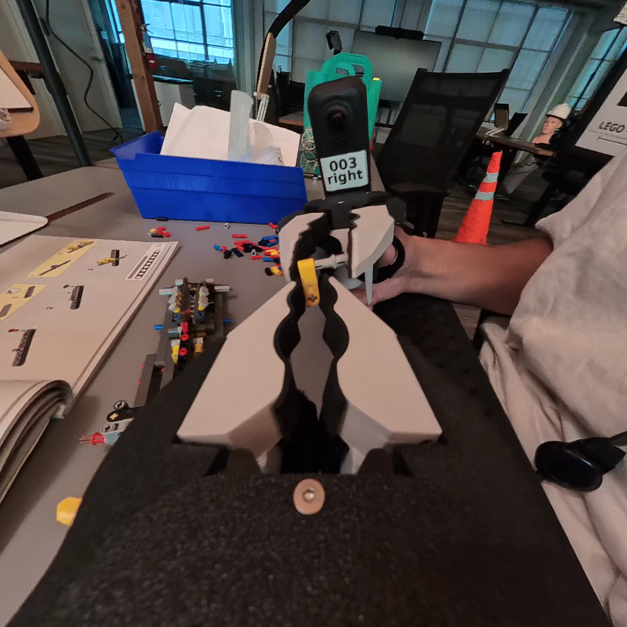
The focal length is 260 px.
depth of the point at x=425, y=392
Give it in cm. Close to 7.5cm.
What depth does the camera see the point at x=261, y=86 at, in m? About 1.217m.
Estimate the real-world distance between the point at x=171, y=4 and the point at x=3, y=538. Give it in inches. My estimate is 302.9in.
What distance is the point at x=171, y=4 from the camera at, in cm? Its depth is about 473.8cm.
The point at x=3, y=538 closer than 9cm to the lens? no
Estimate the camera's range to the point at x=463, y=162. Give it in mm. Depth: 4191mm.
